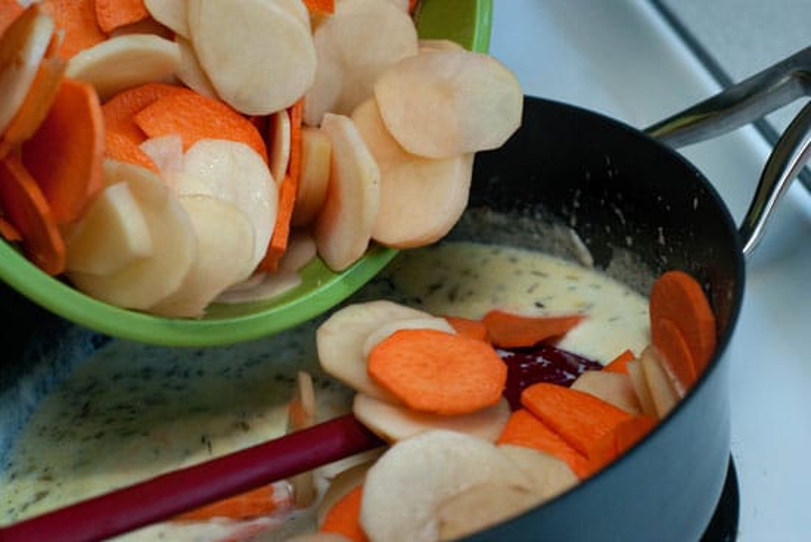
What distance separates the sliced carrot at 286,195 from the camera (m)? roughly 0.696 m
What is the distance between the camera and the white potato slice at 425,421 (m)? roughly 0.665 m
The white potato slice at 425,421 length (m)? roughly 0.054 m
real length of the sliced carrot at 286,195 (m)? roughly 0.064 m
